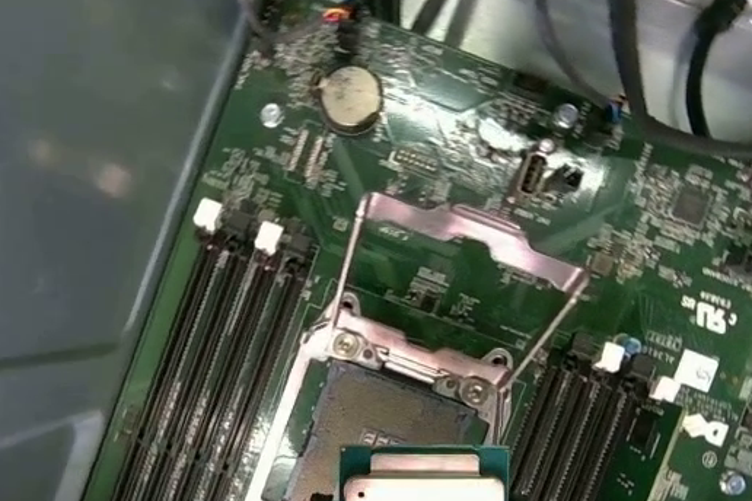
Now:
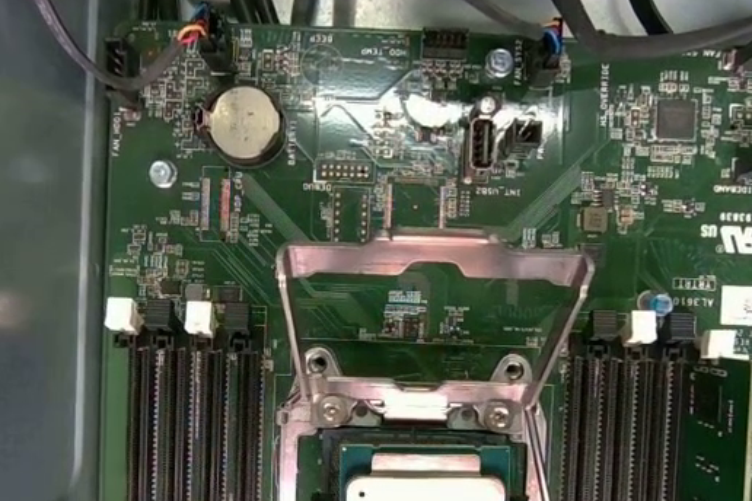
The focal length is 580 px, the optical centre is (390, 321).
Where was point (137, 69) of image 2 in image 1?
[277, 25]
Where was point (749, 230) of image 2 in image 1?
[720, 312]
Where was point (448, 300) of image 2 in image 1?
[464, 290]
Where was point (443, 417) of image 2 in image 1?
[431, 380]
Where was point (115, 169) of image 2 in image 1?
[234, 99]
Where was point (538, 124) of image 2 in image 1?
[581, 173]
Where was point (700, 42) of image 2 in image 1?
[729, 152]
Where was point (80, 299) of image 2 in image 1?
[175, 192]
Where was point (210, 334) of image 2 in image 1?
[272, 253]
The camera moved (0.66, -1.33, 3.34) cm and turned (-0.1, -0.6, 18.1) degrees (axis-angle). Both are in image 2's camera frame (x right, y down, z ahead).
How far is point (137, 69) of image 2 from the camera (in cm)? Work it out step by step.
In image 1: (277, 25)
Lens distortion: small
Corrected for the turn = (277, 25) rotated by (0.1, 0.6, -18.1) degrees = (197, 73)
Shift in x = 197 - 137 = 60 px
Pixels from centre = 197 - 390 = -193 px
Depth = (focal length * move right - pixels from centre * move ahead) / shift = (580 * 0.66 - (-193) * 3.34) / 60 = (382.8 - (-644.62)) / 60 = 1027.42 / 60 = 17.1 cm
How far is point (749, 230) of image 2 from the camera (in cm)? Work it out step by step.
In image 1: (720, 312)
Lens distortion: small
Corrected for the turn = (720, 312) rotated by (0.1, 0.6, -18.1) degrees = (709, 207)
Shift in x = 709 - 749 = -40 px
Pixels from centre = 709 - 390 = 319 px
Depth = (focal length * move right - pixels from centre * move ahead) / shift = (580 * 0.66 - 319 * 3.34) / (-40) = (382.8 - 1065.46) / (-40) = -682.66 / (-40) = 17.1 cm
